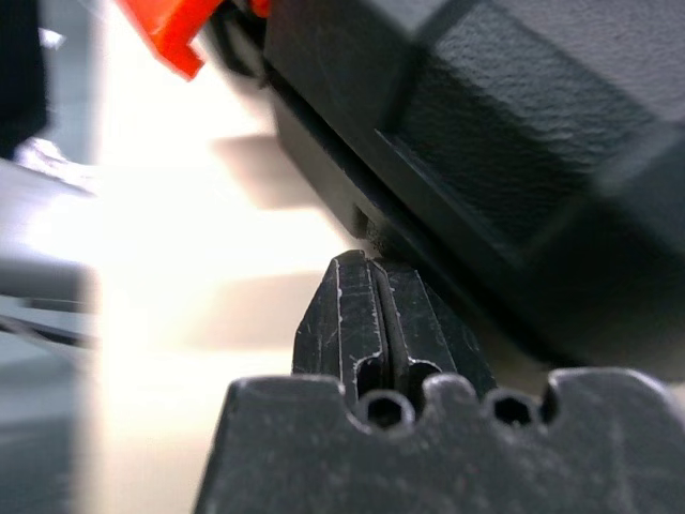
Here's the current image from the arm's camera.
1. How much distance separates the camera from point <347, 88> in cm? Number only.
7.5
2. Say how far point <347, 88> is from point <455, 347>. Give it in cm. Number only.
4.8
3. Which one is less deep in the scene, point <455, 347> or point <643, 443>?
point <643, 443>
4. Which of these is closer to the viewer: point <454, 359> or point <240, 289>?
point <454, 359>
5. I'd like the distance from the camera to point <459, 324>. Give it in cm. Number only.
6.8
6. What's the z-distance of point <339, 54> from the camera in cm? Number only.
7.3
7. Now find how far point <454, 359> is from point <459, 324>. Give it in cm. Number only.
0.8
